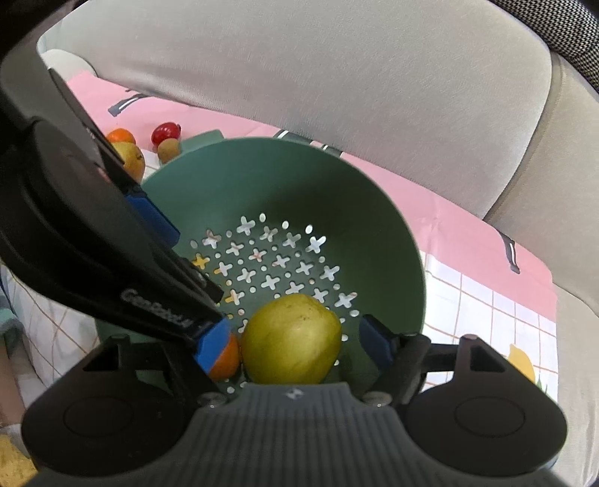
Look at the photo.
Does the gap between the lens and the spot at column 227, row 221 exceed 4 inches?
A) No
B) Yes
B) Yes
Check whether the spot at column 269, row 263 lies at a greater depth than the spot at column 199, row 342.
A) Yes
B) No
A) Yes
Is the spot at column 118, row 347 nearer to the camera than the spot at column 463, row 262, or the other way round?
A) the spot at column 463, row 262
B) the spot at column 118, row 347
B) the spot at column 118, row 347
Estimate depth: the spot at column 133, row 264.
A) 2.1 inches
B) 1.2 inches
A) 2.1 inches
